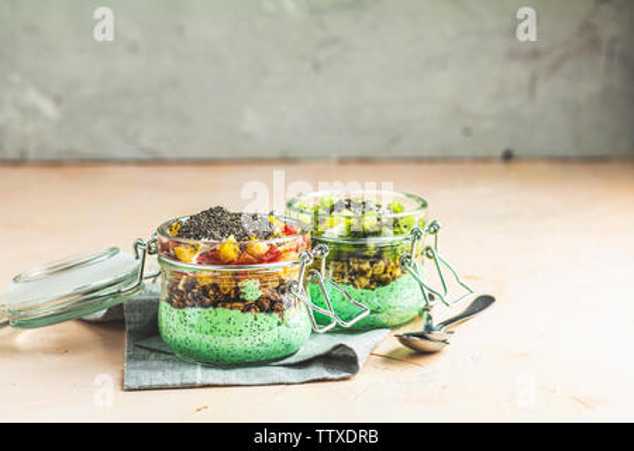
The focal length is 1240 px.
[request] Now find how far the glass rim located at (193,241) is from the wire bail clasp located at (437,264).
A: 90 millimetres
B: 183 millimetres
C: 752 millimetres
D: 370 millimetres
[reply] B
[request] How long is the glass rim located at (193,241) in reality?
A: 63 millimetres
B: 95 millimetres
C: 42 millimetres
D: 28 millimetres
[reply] B
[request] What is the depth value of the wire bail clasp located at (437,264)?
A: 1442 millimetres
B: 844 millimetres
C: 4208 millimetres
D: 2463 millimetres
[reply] B
